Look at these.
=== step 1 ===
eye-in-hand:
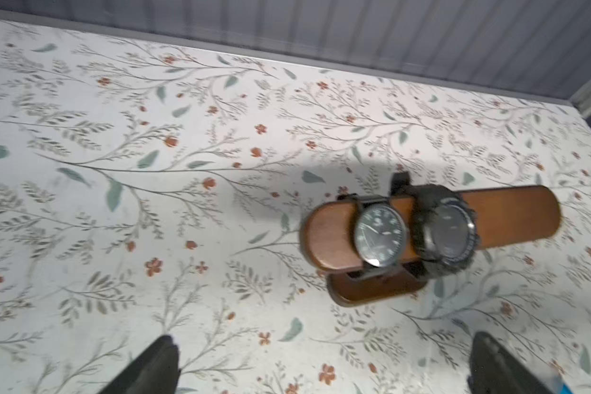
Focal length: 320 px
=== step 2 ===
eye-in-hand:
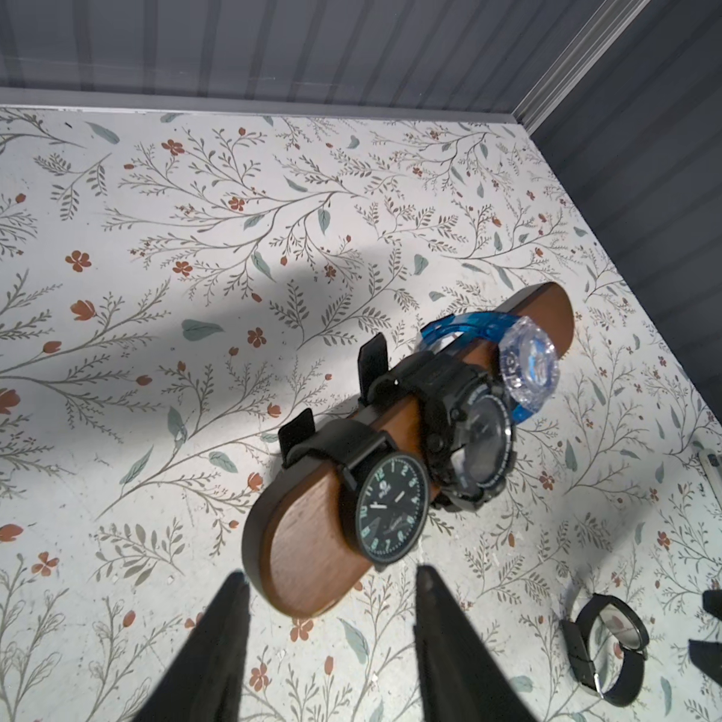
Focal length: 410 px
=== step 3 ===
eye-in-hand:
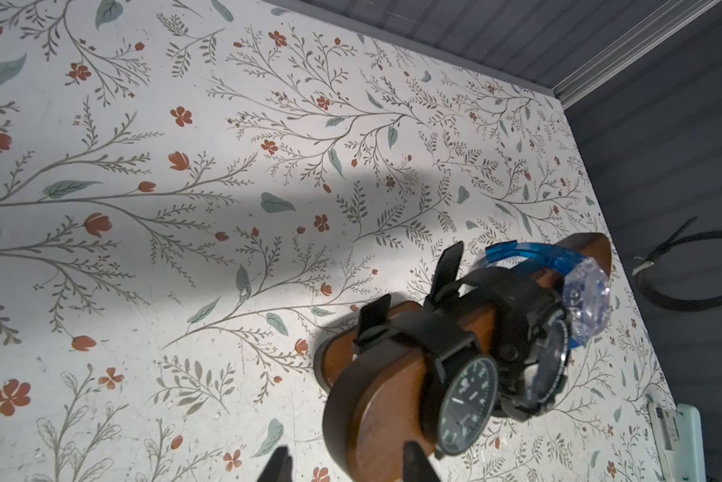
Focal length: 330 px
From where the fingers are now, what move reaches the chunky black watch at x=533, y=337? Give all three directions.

Right by 8.1 centimeters, up by 0.3 centimeters and forward by 5.1 centimeters

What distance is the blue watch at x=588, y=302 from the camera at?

~17.5 centimeters

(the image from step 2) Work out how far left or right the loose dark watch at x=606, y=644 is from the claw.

Right by 24.9 centimeters

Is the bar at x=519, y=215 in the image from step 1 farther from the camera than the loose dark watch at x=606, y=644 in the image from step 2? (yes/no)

No

